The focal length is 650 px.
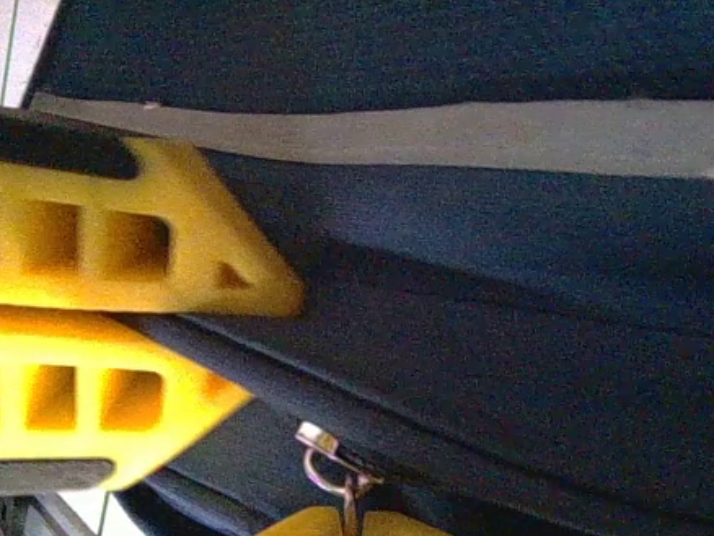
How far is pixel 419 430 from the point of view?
81 millimetres

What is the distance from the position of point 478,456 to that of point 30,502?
1.318 ft

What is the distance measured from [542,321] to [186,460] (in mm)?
84

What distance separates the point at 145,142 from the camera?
92mm

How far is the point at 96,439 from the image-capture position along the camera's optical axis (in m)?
0.098

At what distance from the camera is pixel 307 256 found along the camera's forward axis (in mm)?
115

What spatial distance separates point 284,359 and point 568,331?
40 mm

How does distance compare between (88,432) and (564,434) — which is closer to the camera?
(564,434)

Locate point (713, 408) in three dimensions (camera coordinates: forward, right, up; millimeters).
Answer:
(75, 42, -16)

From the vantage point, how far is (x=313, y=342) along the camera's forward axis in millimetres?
97

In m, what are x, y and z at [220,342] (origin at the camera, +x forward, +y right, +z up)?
(0.097, -0.021, -0.011)

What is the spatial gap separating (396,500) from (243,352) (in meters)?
0.031

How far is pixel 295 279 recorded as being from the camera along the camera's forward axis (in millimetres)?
109

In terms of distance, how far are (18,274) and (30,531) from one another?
1.239 ft

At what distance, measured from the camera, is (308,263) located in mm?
114

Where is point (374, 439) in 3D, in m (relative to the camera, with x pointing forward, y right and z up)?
(0.081, 0.002, -0.022)

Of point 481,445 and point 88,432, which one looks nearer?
point 481,445

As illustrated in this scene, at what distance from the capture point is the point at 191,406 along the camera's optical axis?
0.104m

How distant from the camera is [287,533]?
79 millimetres

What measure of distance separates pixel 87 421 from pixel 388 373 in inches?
1.89
